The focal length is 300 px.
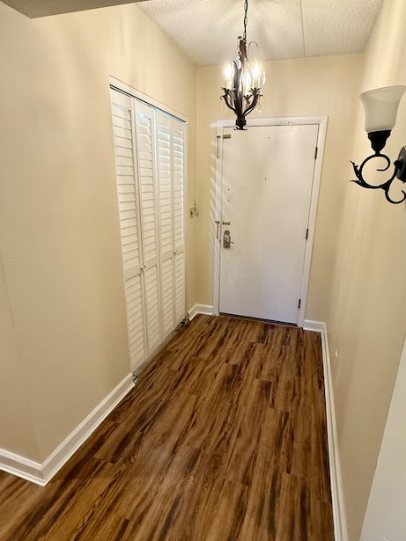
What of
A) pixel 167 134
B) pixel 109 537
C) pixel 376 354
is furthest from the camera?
pixel 167 134

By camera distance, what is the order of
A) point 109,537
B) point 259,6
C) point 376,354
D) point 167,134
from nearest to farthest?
1. point 376,354
2. point 109,537
3. point 259,6
4. point 167,134

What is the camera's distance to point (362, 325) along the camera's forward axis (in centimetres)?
133

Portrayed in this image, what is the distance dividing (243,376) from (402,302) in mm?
1720

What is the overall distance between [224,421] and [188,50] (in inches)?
115

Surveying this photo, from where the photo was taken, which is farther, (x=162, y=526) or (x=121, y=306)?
(x=121, y=306)

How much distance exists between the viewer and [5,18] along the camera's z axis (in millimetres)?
1178

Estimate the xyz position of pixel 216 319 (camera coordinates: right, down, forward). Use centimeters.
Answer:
(16, 57, 335)

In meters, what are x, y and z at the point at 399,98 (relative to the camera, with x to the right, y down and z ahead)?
(0.57, -0.50, 0.85)

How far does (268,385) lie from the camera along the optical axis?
224cm

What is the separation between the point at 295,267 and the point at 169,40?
2.23 metres

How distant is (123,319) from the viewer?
6.89 feet

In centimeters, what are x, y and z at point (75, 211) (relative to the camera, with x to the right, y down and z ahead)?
(-66, -30, 159)

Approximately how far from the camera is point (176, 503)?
1406 millimetres

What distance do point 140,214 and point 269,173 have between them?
142cm

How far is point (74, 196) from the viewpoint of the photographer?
1.58 meters

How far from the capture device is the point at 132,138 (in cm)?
202

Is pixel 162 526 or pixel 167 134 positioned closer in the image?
pixel 162 526

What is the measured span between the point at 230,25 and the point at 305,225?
5.60 feet

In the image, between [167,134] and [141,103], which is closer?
[141,103]

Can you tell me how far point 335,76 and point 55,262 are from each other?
267 cm

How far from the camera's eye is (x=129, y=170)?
2029 millimetres

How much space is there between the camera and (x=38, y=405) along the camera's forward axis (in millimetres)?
1466
